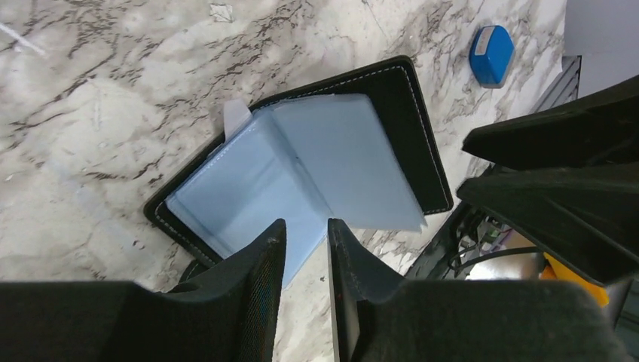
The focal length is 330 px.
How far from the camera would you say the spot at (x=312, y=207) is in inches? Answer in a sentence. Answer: The depth is 8.1 inches.
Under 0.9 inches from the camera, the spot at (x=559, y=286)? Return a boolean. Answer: false
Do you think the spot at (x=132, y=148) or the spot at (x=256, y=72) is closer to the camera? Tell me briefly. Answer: Going with the spot at (x=132, y=148).
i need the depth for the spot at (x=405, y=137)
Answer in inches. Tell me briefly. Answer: Depth: 7.3 inches.
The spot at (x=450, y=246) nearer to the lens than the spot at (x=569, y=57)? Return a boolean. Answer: true
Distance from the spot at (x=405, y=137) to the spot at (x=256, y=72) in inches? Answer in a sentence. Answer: It comes to 3.5 inches.
